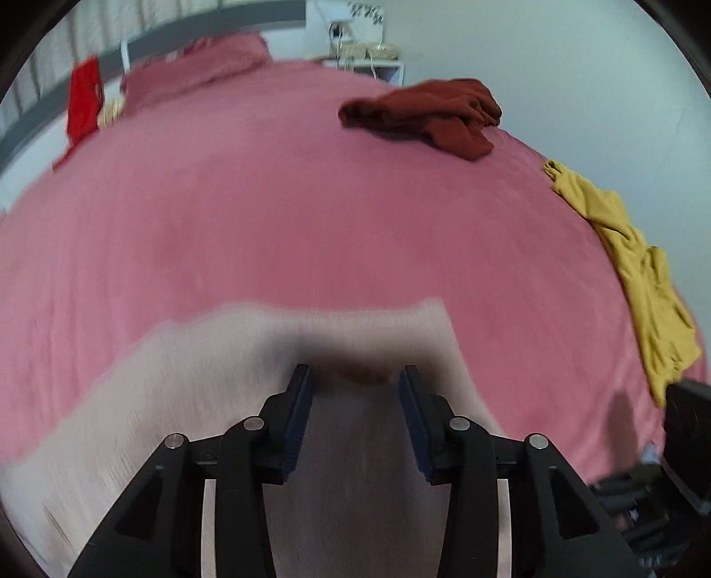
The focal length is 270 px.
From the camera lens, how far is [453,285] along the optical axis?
0.189 metres

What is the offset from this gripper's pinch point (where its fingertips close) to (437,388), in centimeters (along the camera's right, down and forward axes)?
(4.4, 1.2, 0.8)

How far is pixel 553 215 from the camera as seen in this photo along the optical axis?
0.259 metres

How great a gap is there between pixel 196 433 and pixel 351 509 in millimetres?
89

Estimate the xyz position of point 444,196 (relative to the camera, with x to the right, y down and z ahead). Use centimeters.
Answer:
(8.8, -10.4, 25.0)

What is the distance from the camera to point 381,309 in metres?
0.174

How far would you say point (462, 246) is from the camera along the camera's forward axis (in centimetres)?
21.3

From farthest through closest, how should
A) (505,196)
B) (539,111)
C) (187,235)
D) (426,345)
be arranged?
1. (539,111)
2. (505,196)
3. (187,235)
4. (426,345)

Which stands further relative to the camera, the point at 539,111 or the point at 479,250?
the point at 539,111

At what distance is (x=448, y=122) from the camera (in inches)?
11.26

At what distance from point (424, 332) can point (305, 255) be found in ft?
0.332

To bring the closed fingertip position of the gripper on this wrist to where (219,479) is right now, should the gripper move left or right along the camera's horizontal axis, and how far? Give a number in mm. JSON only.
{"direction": "left", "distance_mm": 34}

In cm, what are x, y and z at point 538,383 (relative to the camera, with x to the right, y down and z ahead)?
(12.3, 5.5, 14.9)

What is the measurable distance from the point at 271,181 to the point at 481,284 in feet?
0.720

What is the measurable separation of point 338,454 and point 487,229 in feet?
0.724

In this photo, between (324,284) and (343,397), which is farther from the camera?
(324,284)

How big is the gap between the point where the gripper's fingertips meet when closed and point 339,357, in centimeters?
1.7

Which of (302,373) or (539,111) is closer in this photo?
(302,373)

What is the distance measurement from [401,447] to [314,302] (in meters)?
0.102

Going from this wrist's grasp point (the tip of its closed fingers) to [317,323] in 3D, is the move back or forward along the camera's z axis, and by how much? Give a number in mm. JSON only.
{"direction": "forward", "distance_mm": 25}

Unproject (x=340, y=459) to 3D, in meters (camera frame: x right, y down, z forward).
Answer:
(-0.008, 0.078, 0.120)

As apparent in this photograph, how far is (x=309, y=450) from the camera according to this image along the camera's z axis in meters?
0.121

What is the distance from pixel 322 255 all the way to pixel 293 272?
0.026 m

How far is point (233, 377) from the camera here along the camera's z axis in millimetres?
135

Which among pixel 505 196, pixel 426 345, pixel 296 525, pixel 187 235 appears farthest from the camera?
pixel 505 196

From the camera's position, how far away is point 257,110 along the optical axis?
0.403 m

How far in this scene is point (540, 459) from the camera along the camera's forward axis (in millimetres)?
57
